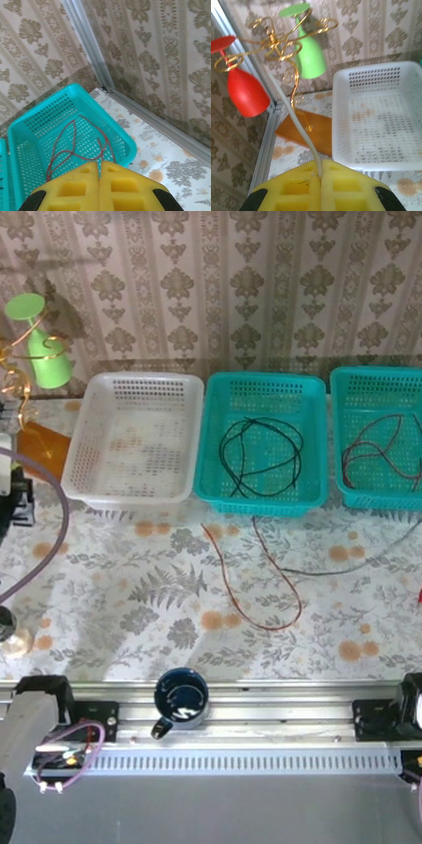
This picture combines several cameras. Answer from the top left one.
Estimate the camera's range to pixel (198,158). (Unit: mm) It's roughly 387 mm from the lens.
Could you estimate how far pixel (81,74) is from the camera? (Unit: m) Roughly 0.644 m from the viewpoint.
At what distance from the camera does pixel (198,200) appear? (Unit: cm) 33.3 cm.
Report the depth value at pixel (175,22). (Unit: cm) It's about 28.4 cm away.
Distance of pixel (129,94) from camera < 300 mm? nope
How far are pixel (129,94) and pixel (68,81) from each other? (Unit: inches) Estimated: 9.0 in.
